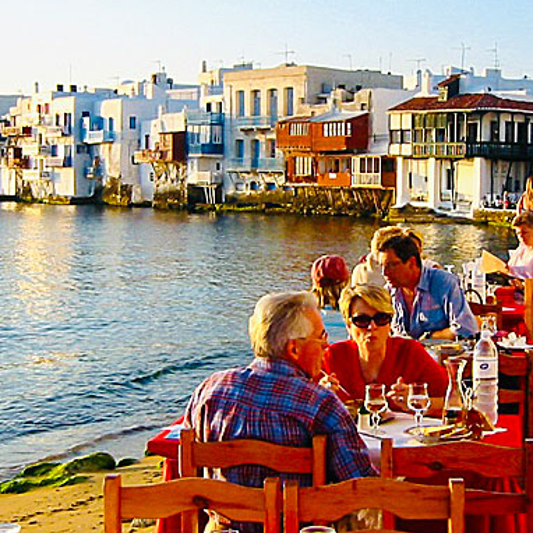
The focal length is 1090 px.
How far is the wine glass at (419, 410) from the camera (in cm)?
478.5
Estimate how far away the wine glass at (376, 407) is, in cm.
476.6
